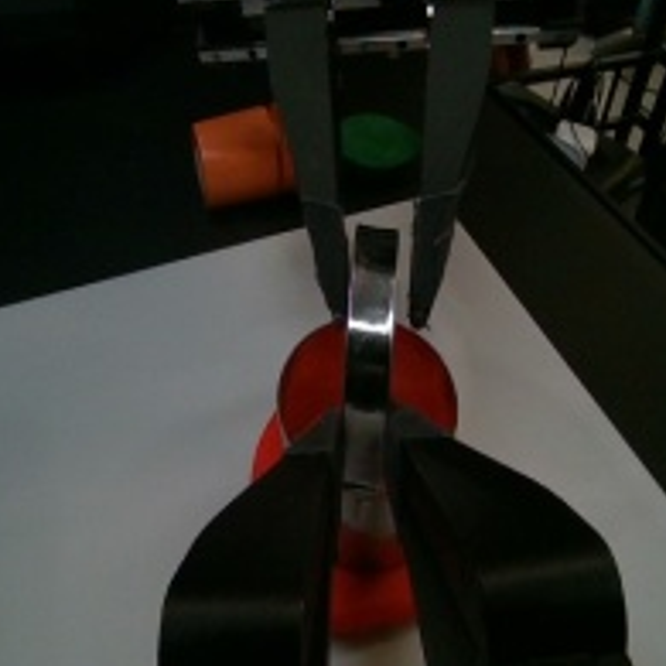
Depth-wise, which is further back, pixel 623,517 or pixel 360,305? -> Pixel 623,517
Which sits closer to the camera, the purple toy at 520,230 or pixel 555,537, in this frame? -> Can't see any purple toy
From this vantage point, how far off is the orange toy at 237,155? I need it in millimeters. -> 272 millimeters
